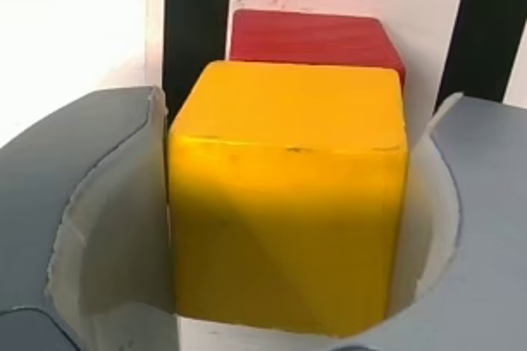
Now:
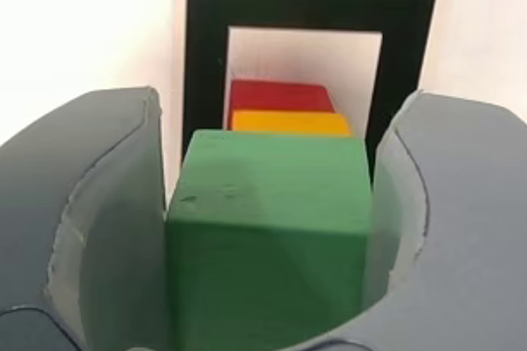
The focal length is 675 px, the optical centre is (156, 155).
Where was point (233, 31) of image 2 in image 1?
out of view
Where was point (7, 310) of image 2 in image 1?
on the gripper
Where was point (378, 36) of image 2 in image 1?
out of view
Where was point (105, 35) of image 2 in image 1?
out of view
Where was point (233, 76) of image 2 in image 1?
out of view
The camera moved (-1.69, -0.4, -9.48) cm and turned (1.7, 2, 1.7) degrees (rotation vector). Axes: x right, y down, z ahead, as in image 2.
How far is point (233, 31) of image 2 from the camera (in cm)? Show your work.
Match in image 1: out of view, so can't triangulate
Estimated depth: about 27.6 cm
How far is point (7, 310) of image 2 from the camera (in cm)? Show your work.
Match in image 1: it moves with the camera, so can't triangulate
Estimated depth: about 7.6 cm
